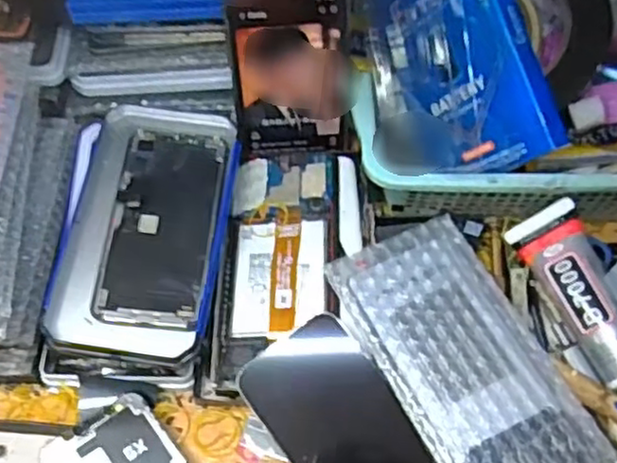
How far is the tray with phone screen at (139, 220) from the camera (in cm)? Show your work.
Edges: (167, 110), (118, 356)
Physical size: about 16.3 cm
Size in pixels = sqrt((167 - 118)^2 + (356 - 110)^2) = 251 px
Focal length: about 700 px
Distance from the camera = focal length * physical size / size in pixels = 700 * 16.3 / 251 = 45.5 cm
